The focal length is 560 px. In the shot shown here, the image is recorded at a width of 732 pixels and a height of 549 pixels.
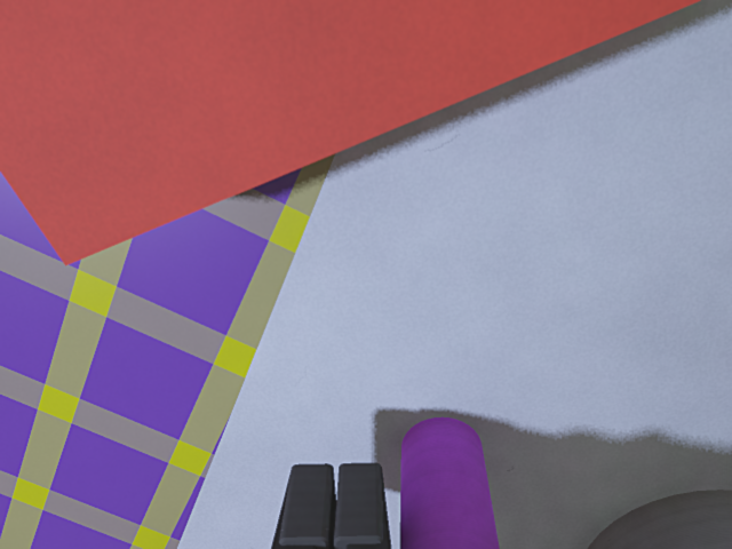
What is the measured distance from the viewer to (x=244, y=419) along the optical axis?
14.6 centimetres

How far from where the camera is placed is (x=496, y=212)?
11.8cm

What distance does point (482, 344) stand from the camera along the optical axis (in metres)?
0.132

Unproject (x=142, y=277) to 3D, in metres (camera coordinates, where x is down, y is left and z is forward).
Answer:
(0.001, 0.053, 0.131)

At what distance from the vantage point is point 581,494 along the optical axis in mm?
149

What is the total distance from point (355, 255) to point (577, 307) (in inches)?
2.03

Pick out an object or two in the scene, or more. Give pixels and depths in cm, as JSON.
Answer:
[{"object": "cylinder", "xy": [445, 488], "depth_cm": 12.0}]

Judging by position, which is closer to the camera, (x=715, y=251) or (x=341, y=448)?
(x=715, y=251)

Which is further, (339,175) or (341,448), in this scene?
(341,448)

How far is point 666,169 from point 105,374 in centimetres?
14.0

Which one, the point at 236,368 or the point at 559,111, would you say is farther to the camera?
the point at 236,368

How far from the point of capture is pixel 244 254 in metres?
0.127

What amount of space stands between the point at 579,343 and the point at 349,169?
6.7 cm

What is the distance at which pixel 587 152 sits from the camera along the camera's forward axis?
0.365ft

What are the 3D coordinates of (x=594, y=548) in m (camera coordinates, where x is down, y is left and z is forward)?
(0.076, -0.063, 0.154)

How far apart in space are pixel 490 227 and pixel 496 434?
0.057m

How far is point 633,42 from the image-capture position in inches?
4.03

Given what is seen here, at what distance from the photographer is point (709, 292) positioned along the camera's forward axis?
12.2cm
